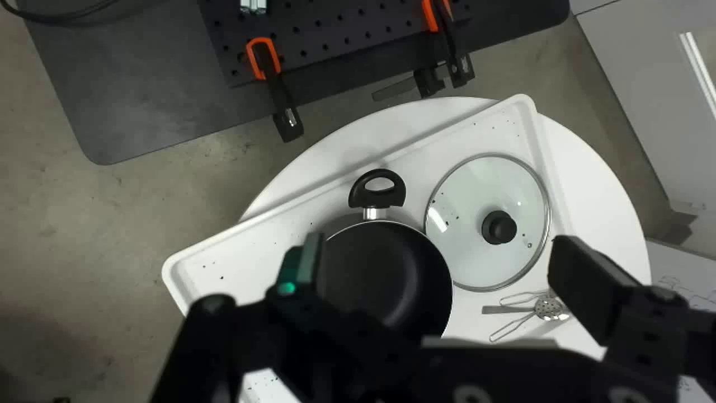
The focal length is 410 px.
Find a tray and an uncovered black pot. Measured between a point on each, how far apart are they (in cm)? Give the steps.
Tray: at (230, 265), depth ≈ 65.0 cm
Uncovered black pot: at (384, 273), depth ≈ 70.0 cm
Gap in the image plane ≈ 24.8 cm
Depth gap = 70.0 - 65.0 = 5.0 cm
Straight-line distance = √(gap in the image plane² + depth gap²) = √(24.8² + 5.0²) = 25.3 cm
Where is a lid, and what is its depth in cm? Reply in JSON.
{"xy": [488, 213], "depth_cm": 72.5}
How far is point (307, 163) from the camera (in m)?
0.659
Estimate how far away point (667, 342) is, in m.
0.090
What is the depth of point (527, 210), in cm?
74.7
